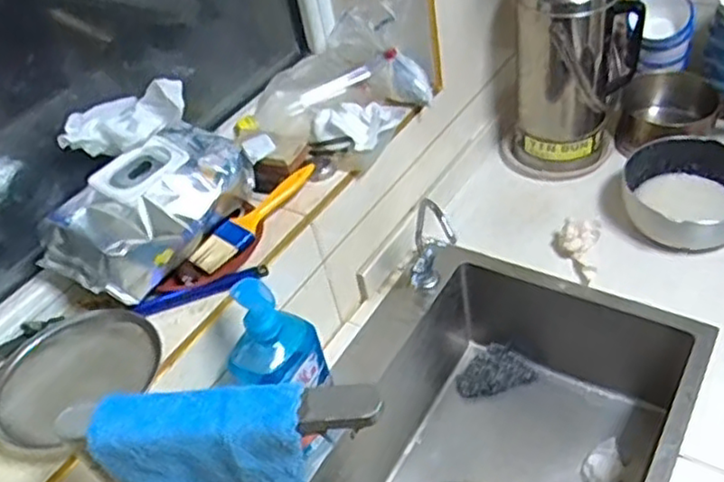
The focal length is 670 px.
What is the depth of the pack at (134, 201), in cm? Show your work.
Edge pixels: (71, 280), (224, 138)
Actual size ~ 23.5 cm
Size in pixels = sqrt((224 - 71)**2 + (280 - 138)**2) = 209 px
Distance from the camera = focal length * actual size / size in pixels = 670 * 23.5 / 209 = 75.3 cm
